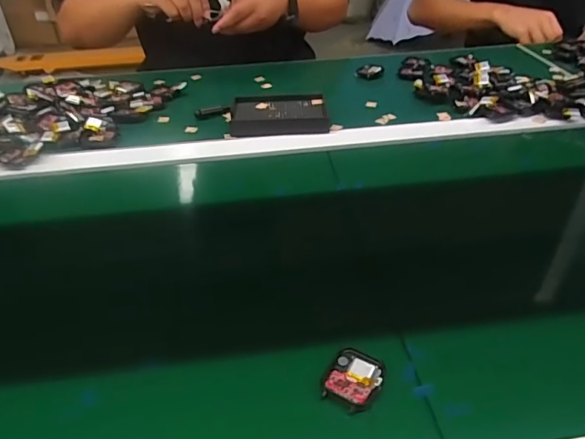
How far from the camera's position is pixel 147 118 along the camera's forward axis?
2.253 feet

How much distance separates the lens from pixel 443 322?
1044 mm

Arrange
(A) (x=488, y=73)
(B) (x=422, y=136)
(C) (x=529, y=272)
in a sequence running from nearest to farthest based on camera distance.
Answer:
(B) (x=422, y=136) → (A) (x=488, y=73) → (C) (x=529, y=272)

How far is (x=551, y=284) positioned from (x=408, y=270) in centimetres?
28.3

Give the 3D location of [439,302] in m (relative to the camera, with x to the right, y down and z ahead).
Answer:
(0.326, 0.185, 1.046)

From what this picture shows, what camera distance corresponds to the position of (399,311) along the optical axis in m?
1.066

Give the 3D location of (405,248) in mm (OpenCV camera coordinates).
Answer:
(255, 66, 1057)

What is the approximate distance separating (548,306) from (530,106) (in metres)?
0.457

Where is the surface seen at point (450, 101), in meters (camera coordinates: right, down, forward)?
(0.239, -0.179, 0.712)

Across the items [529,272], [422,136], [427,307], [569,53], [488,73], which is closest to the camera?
[422,136]

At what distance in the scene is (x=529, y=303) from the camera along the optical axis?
961 mm

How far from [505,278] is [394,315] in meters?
0.249

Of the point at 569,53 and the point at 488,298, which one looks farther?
the point at 488,298

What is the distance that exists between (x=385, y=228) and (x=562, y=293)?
36.7 centimetres

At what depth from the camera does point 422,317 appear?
41.62 inches

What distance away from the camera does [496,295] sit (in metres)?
0.996

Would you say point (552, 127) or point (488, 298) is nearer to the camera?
point (552, 127)

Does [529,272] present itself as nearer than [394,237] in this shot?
Yes

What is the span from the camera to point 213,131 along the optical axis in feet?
2.137

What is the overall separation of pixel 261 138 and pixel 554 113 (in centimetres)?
41.5

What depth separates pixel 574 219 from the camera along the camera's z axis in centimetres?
81.2

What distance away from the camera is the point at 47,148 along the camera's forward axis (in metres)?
0.601

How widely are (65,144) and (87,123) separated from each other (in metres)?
0.045
